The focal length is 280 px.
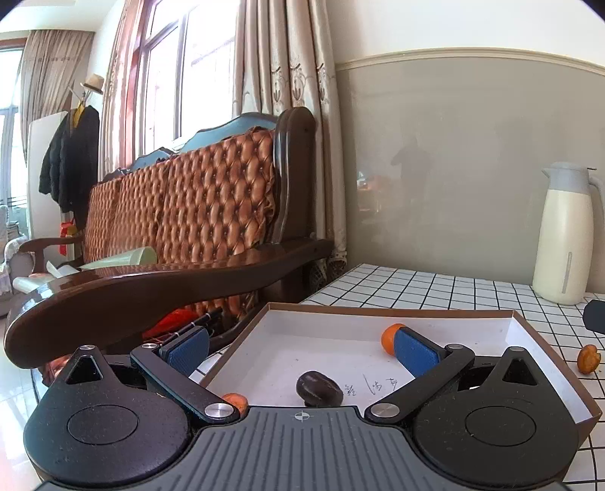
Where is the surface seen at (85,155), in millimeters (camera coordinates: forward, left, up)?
(1470, 1543, 750)

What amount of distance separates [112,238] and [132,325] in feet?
3.615

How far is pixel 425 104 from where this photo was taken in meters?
0.558

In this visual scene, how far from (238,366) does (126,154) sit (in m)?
1.820

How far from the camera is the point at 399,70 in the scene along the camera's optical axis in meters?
0.566

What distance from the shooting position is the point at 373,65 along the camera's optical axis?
0.598 m

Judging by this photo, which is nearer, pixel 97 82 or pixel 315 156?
pixel 315 156

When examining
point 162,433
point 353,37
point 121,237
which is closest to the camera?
point 162,433

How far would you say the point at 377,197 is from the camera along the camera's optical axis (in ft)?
2.246

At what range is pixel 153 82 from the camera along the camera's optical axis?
57.23 inches

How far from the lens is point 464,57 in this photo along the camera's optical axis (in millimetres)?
466

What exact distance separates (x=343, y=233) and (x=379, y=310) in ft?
1.363

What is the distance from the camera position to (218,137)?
76.1cm

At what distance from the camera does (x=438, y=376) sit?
2.88 inches

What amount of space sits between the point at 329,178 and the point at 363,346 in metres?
0.484

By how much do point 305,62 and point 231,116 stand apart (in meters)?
0.285

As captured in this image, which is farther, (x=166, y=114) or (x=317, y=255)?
(x=166, y=114)

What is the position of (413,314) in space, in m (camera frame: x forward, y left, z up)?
(0.320, -0.135, -0.064)

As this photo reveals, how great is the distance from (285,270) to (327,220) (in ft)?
0.807

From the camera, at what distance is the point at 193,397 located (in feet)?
0.210

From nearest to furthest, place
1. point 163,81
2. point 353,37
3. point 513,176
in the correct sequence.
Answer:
point 513,176 → point 353,37 → point 163,81

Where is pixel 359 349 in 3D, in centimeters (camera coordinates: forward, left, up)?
(32.1, -6.8, -10.6)

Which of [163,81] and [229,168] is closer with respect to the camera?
[229,168]
